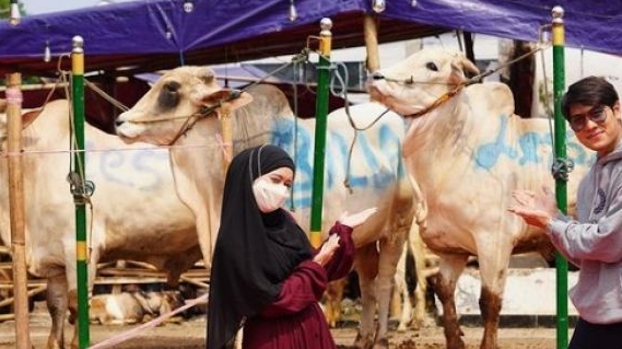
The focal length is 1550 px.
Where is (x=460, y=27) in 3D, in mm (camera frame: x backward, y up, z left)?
(-11223, 1062, -1086)

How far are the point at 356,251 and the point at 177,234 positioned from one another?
157 centimetres

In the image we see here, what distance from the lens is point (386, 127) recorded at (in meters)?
11.7

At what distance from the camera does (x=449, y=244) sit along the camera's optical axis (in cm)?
1122

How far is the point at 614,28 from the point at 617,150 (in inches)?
203

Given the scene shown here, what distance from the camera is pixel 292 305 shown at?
6.91 meters

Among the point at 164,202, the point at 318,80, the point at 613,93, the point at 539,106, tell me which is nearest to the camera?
the point at 613,93

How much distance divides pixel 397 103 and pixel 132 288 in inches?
262

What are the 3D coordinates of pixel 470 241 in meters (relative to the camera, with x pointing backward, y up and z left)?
(-11.08, -0.48, -1.14)

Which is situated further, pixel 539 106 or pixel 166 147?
pixel 539 106

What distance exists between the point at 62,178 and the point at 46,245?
0.55m

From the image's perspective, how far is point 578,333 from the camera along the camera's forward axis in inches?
248

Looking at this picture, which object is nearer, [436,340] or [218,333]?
[218,333]

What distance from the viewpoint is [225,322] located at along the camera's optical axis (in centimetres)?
695

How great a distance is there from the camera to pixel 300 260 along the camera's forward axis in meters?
7.07

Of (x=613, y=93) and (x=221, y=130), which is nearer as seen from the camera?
(x=613, y=93)

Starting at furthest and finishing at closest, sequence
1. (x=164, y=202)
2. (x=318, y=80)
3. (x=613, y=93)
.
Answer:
(x=164, y=202)
(x=318, y=80)
(x=613, y=93)

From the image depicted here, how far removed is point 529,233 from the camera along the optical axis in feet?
36.5

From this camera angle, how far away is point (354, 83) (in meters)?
24.3

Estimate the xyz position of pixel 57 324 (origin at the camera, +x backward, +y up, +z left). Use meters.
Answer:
(-12.36, -1.20, 2.03)

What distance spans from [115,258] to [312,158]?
2.40 metres

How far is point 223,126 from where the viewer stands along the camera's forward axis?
10763 millimetres

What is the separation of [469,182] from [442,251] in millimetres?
642
